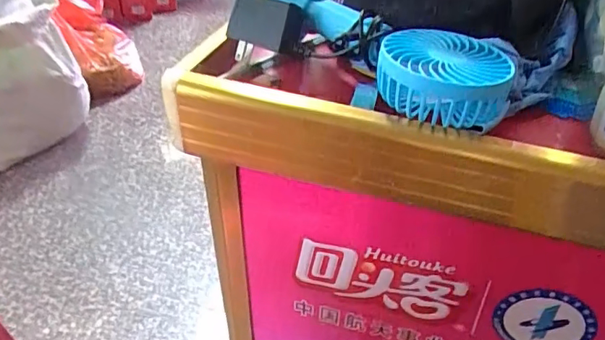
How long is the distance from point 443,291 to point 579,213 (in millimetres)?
159

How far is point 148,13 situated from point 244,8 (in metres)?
1.476

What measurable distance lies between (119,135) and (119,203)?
0.245m

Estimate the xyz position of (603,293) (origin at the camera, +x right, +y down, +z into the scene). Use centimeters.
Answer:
(24.9, 10.2, 40.6)

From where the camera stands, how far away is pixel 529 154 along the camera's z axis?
1.161ft

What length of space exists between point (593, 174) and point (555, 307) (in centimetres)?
15.5

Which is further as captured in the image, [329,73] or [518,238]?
[329,73]

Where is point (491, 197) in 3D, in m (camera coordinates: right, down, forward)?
(0.141, 0.020, 0.378)

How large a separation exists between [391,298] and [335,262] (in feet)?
0.215

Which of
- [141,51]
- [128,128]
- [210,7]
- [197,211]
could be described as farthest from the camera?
[210,7]

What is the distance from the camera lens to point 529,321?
0.459 meters

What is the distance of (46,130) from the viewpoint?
1.327m

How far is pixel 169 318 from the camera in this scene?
105.2 centimetres

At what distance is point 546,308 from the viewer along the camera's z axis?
442mm

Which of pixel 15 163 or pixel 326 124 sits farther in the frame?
pixel 15 163

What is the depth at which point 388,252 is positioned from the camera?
46.6 cm

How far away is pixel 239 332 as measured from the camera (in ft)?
2.122

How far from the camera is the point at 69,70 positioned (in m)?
1.311

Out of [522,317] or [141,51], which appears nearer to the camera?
[522,317]

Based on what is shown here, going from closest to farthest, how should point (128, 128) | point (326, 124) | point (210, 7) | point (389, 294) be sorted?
point (326, 124) → point (389, 294) → point (128, 128) → point (210, 7)

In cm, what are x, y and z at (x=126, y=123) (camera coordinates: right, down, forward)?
(-45.9, -12.2, 148.0)

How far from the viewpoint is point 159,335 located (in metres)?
1.025

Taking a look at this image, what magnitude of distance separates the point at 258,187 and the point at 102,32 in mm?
1282
